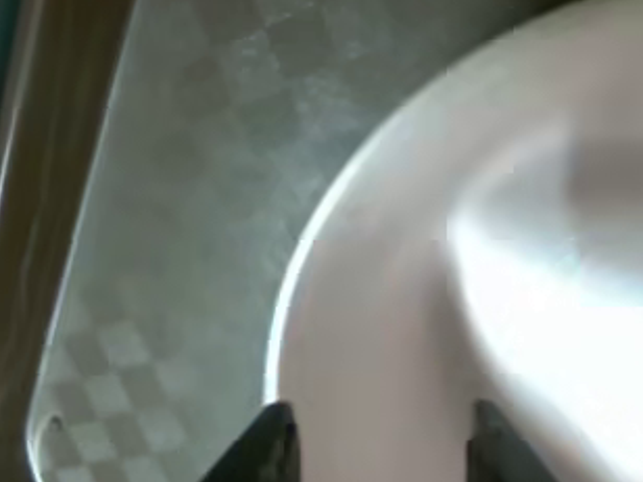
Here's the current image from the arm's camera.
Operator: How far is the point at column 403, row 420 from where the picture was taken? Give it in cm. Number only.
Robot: 12.3
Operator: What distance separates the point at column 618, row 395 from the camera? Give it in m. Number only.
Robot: 0.122
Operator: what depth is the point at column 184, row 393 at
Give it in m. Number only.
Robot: 0.174
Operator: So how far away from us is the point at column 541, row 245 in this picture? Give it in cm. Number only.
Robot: 11.8
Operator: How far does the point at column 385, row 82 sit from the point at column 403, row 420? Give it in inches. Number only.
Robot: 2.5
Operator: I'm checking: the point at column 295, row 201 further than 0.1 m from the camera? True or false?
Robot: True.
